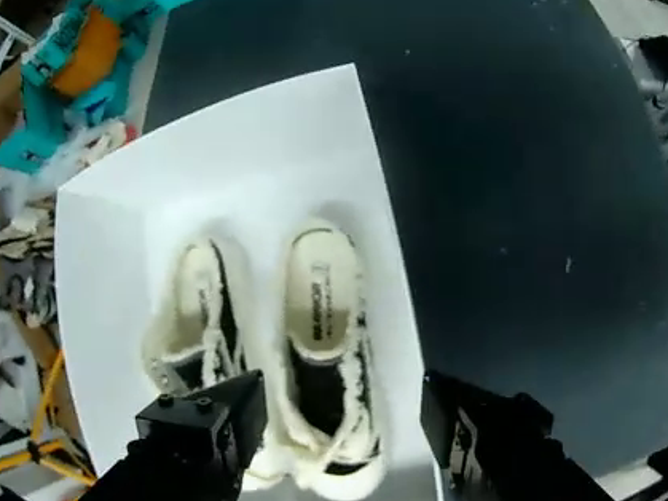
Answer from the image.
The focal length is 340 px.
> Now determine: pixel (286, 414) or pixel (426, 141), which is farther from the camera?
Pixel (426, 141)
> Tell me which of pixel (254, 112) and pixel (515, 386) is more distant from the lens.
Pixel (515, 386)
> What depth would a depth sensor at the camera report for pixel (394, 406)? Write numbers in words.
Twelve inches
> Estimate the camera's range to pixel (528, 0). Write numbers in words.
Twelve inches
> How far would I have to move to get from pixel (528, 0) to pixel (286, 414) in a straight line? Write numbers in words.
Twenty-two inches
> From where this photo was taken, how far away is pixel (337, 18)? Write numbers in words.
Fourteen inches
